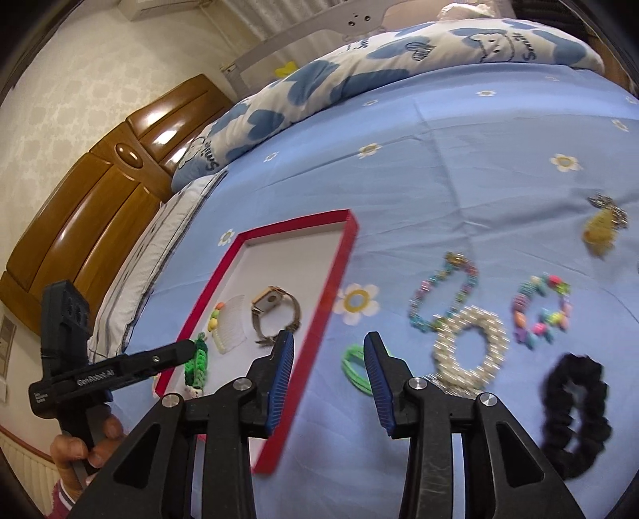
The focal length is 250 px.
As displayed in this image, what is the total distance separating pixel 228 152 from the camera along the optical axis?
0.792 meters

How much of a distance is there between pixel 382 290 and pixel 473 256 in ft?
0.299

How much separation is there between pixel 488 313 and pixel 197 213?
30.55 inches

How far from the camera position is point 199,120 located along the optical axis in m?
1.120

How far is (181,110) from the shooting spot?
1.009 metres

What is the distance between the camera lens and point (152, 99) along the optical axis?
2.920 feet

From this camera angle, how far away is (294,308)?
9.71 inches

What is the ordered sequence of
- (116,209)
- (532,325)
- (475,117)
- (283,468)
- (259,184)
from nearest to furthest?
(532,325) < (283,468) < (475,117) < (259,184) < (116,209)

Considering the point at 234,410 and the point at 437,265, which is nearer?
the point at 234,410

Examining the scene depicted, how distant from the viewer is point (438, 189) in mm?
258

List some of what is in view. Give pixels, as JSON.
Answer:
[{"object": "multicoloured bead bracelet", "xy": [541, 315]}, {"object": "pearl bracelet", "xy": [467, 355]}, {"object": "yellow charm", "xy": [599, 232]}, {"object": "pastel bead bracelet", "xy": [443, 296]}, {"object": "black scrunchie", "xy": [575, 411]}, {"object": "green coil tie", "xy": [354, 367]}]

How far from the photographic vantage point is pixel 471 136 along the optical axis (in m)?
0.283

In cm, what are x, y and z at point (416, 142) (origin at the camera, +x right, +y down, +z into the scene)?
(14.9, -21.3, 33.6)

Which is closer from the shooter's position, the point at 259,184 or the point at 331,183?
the point at 331,183

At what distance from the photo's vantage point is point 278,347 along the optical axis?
104 mm

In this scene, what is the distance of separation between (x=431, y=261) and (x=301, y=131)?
2.075ft

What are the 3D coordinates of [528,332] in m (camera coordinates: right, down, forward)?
(0.147, 0.042, 0.129)

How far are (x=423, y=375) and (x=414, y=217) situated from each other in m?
0.168
